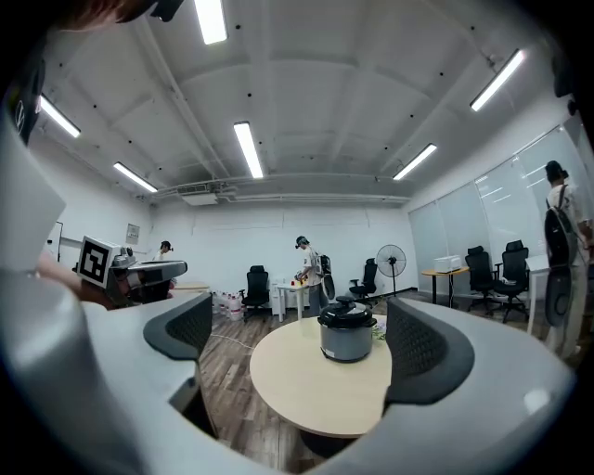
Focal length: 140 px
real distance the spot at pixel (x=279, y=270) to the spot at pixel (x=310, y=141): 3.2 m
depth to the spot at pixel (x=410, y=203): 3.6 m
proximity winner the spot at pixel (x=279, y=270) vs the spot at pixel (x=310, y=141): the spot at pixel (x=310, y=141)
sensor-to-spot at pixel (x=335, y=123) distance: 2.4 m
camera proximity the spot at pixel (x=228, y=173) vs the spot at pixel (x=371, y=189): the spot at pixel (x=228, y=173)
